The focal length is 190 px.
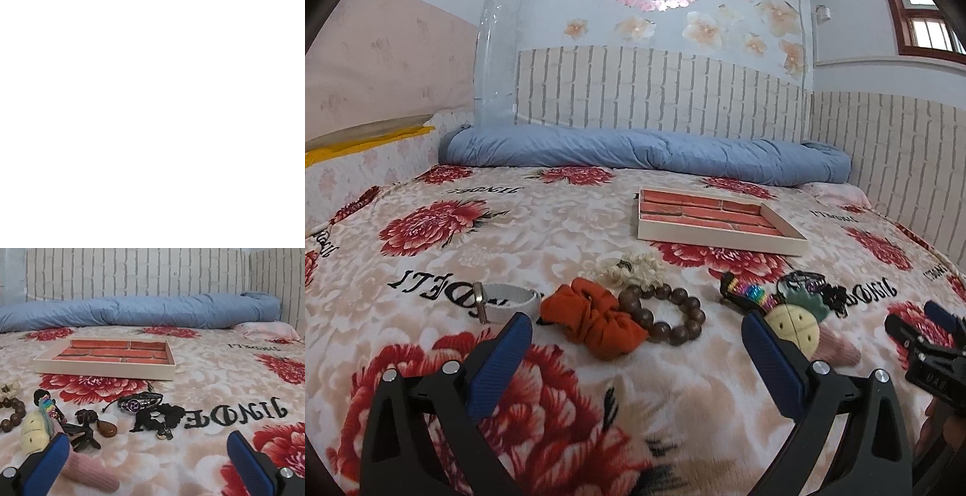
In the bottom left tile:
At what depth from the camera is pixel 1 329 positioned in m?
0.875

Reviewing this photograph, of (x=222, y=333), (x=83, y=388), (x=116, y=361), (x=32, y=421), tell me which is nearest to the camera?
(x=32, y=421)

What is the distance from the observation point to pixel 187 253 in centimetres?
123.0

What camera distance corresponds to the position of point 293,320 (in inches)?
35.73

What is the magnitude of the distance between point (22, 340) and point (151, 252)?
1.059 metres

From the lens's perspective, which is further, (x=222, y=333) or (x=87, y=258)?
(x=87, y=258)

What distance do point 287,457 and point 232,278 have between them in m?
1.518

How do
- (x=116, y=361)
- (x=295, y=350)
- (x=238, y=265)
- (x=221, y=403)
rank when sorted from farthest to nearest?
1. (x=238, y=265)
2. (x=295, y=350)
3. (x=116, y=361)
4. (x=221, y=403)

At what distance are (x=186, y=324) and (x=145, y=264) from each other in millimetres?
634

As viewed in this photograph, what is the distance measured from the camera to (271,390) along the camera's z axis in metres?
0.360

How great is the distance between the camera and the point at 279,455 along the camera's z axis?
7.30 inches

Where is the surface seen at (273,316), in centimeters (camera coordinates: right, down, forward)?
(73.8, -33.8, 95.5)

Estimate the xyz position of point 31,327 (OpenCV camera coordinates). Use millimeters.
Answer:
(-674, -253, 892)

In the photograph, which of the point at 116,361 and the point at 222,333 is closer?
the point at 116,361

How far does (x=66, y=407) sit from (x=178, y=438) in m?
0.185

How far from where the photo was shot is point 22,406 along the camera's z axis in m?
0.259

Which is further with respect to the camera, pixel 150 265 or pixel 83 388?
pixel 150 265

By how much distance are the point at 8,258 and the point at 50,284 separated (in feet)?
1.675

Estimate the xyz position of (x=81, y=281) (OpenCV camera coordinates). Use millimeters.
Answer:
(-518, -676, 1231)

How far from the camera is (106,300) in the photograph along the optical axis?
1002mm

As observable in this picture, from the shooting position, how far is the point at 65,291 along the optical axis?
1.245 m

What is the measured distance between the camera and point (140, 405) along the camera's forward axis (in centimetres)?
28.0

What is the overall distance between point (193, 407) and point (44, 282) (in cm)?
146.6
